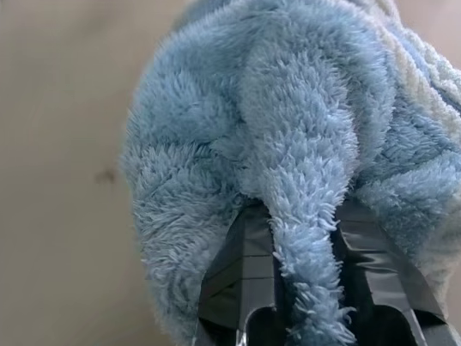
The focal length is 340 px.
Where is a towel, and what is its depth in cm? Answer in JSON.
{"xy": [289, 94], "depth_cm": 7.2}
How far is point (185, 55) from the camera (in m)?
0.09
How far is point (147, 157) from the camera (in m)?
0.09
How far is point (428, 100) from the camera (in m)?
0.09
